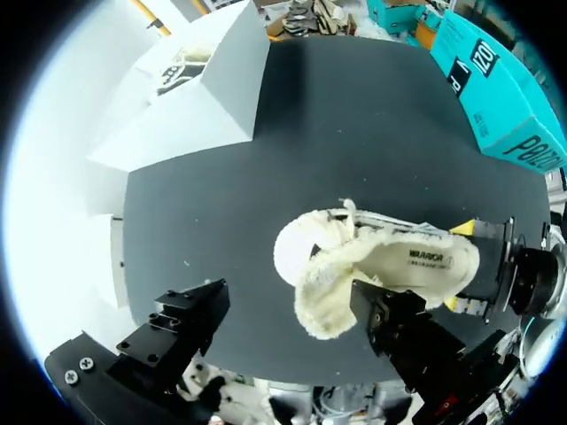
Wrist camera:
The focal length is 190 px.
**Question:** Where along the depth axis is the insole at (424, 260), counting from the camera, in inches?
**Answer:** It's 7.2 inches away.

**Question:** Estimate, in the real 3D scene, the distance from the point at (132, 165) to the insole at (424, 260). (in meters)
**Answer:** Around 0.575 meters.

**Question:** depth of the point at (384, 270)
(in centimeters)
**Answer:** Around 19.6 centimeters.

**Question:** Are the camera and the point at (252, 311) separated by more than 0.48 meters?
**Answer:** No

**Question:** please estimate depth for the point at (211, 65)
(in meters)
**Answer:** Approximately 0.141 meters.

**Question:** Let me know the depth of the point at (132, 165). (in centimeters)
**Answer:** Its depth is about 31.1 centimeters.

